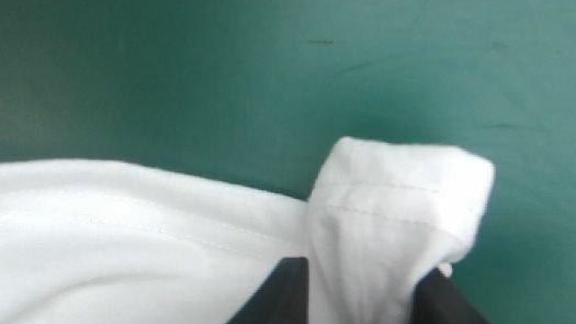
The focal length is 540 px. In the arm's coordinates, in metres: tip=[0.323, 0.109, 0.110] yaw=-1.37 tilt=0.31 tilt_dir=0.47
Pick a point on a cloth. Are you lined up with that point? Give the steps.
Cloth: at (127, 261)
Spot straight below the gripper: (355, 297)
Error right in the image ≈ -0.066 m
Error up in the image ≈ -0.001 m
Image right, in the arm's axes = (cos(yaw), sin(yaw)) = (cos(-1.37), sin(-1.37)) = (0.199, -0.980)
Image up, in the arm's axes = (-sin(yaw), cos(yaw)) = (0.980, 0.199)
Move = error right * image right + error up * image up = -0.066 * (0.199, -0.980) + (-0.001) * (0.980, 0.199) = (-0.014, 0.064) m
Target = tip + move = (0.323, 0.109) + (-0.014, 0.064) = (0.309, 0.173) m
Distance to move = sqrt((-0.014)^2 + 0.064^2) = 0.066 m
Lined up (within 0.02 m)? 0.066 >= 0.02, so no
